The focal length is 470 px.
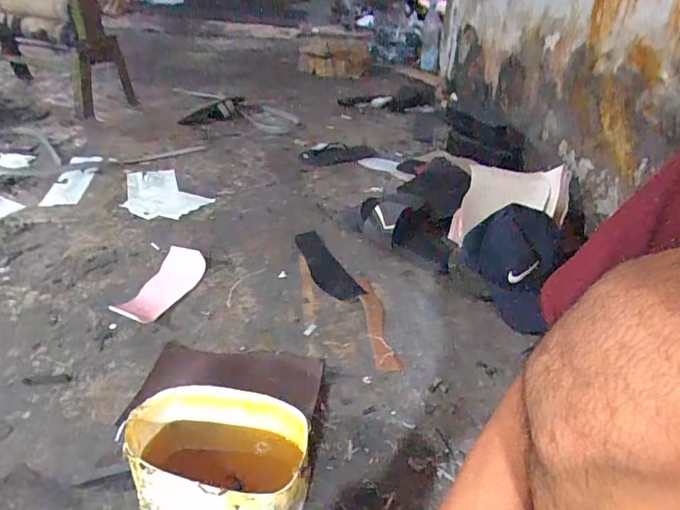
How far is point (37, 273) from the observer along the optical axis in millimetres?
920

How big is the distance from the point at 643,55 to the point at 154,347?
40.89 inches

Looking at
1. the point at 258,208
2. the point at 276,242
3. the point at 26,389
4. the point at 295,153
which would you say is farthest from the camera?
the point at 295,153

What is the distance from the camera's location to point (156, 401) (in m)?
0.55

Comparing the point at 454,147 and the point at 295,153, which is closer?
the point at 295,153

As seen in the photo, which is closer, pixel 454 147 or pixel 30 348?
pixel 30 348

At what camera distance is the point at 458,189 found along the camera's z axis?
3.806 ft

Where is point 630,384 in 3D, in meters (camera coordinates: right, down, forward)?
(0.114, 0.051, 0.184)

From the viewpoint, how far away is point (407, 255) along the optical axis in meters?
1.03

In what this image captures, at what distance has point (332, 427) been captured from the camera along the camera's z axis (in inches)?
26.72

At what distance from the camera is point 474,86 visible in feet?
6.35

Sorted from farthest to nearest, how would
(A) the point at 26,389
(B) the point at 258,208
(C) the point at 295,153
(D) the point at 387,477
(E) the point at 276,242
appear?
1. (C) the point at 295,153
2. (B) the point at 258,208
3. (E) the point at 276,242
4. (A) the point at 26,389
5. (D) the point at 387,477

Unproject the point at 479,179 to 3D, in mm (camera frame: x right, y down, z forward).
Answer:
(339, -184, 1137)

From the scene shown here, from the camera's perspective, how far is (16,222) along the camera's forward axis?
3.413ft

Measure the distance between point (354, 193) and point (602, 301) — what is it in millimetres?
1130

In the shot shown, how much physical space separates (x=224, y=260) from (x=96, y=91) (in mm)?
1021

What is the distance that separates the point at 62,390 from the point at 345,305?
0.48 metres

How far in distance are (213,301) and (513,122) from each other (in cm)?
124.5

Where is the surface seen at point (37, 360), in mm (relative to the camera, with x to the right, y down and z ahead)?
(-486, 170, 753)

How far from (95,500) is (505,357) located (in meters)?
0.63

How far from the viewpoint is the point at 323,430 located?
672mm

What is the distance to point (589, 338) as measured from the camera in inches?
7.97

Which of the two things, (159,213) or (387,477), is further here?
(159,213)
